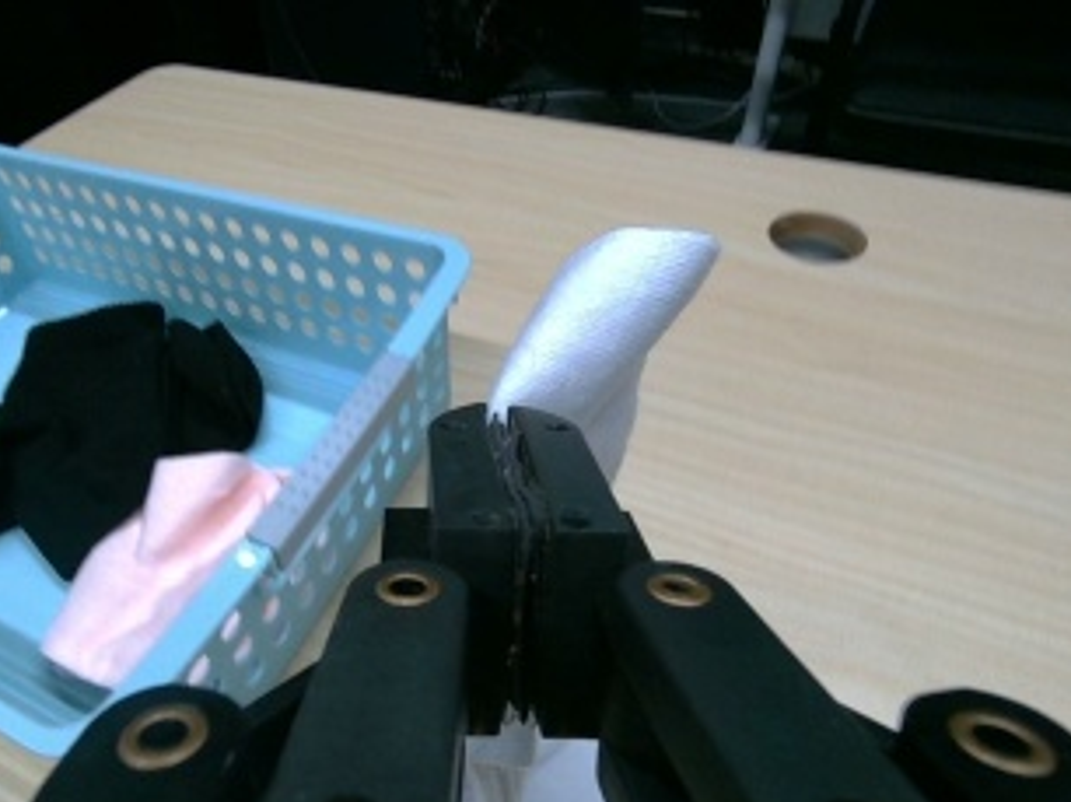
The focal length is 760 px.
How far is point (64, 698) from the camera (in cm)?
26.2
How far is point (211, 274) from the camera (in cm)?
35.9
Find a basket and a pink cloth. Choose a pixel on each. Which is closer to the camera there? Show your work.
Basket: pixel (29, 236), depth ≈ 40.9 cm
Pink cloth: pixel (145, 569), depth ≈ 27.5 cm
Depths: 27.5 < 40.9
Closer: pink cloth
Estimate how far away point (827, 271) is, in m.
0.388
